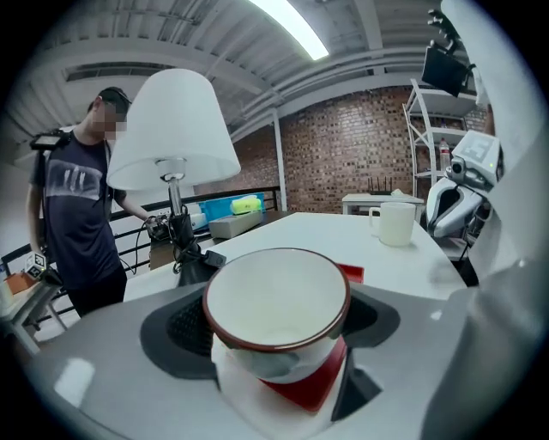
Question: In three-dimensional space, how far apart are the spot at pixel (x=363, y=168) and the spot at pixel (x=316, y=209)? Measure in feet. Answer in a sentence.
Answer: The distance is about 3.5 feet.

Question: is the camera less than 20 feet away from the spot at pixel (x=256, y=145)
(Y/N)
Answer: Y.

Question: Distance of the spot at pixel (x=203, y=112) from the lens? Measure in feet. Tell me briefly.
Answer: Estimated at 0.4 feet.

